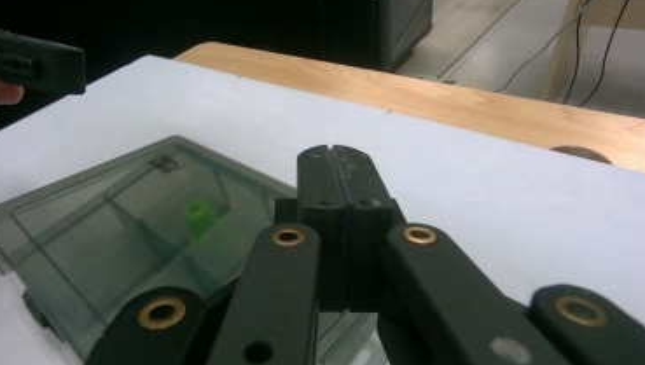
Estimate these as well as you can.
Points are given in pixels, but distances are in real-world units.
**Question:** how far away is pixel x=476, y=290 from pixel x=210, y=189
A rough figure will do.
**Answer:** 21 cm

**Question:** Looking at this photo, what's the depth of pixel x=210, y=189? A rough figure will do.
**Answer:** 25 cm

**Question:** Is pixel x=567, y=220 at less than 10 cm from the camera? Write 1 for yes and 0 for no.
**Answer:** 0

